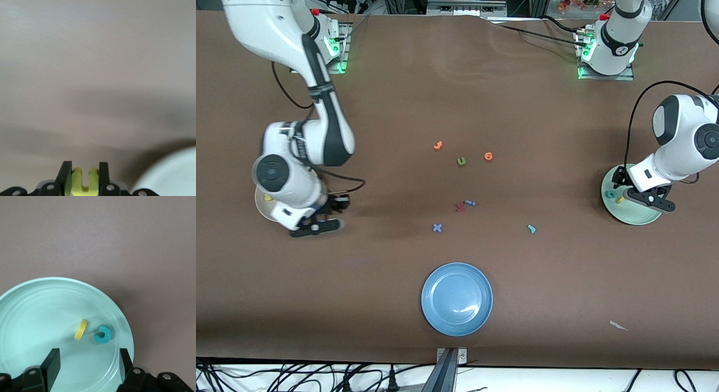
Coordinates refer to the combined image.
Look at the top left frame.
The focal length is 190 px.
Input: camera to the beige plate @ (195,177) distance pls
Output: It's roughly 0.236 meters from the lens.
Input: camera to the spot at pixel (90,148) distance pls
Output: It's roughly 0.232 meters from the lens.
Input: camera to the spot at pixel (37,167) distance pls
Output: It's roughly 0.236 meters from the lens.
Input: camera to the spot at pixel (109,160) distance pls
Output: It's roughly 0.235 meters from the lens.
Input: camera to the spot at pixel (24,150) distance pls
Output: It's roughly 0.232 meters from the lens.
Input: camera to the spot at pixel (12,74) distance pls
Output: It's roughly 0.216 meters from the lens.
